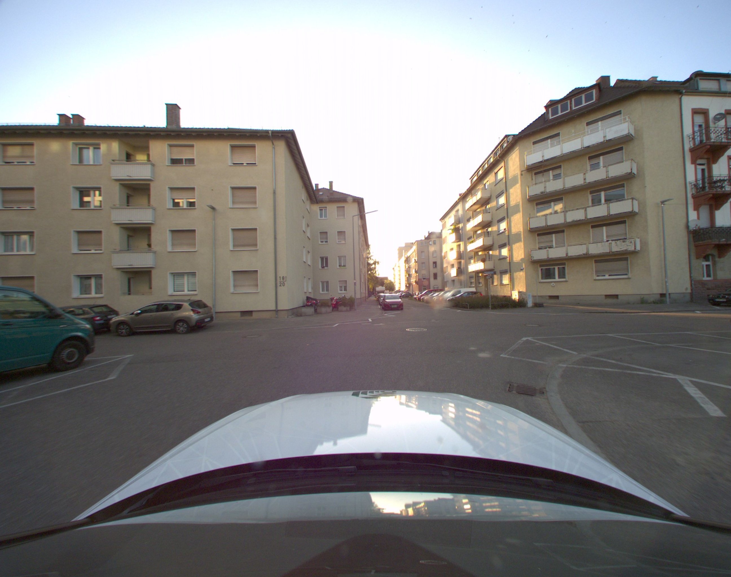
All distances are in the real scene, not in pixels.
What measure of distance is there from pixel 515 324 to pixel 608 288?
16.1 meters

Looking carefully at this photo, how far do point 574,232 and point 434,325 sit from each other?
19.1 m

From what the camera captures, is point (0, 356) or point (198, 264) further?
point (198, 264)

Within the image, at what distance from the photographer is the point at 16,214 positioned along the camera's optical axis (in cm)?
1695

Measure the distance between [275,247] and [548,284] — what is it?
75.4 feet

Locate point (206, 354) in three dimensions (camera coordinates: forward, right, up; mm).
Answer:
(7260, -4358, -1784)

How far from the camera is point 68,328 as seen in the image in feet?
20.6

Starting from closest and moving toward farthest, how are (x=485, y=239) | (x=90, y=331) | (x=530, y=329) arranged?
(x=90, y=331) → (x=530, y=329) → (x=485, y=239)

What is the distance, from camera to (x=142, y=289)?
18513mm

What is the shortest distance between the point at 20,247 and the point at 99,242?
15.8 ft

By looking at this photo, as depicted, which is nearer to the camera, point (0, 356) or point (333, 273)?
point (0, 356)

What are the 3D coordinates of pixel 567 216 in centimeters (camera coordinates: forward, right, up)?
(2242, 1612, 573)

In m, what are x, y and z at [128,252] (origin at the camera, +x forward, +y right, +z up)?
(18.36, -16.27, 2.25)

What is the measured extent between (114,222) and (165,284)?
4.82 m

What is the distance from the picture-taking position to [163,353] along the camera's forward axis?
7.84 meters

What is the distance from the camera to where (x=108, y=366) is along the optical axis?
6524 millimetres

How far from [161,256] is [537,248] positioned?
29455 mm

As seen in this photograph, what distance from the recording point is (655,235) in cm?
1998

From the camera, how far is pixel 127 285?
17.8 meters

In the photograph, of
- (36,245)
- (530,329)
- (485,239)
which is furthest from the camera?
(485,239)

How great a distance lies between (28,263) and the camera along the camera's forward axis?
1693cm

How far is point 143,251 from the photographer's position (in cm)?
1861

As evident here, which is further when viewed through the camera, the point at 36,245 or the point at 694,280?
the point at 694,280
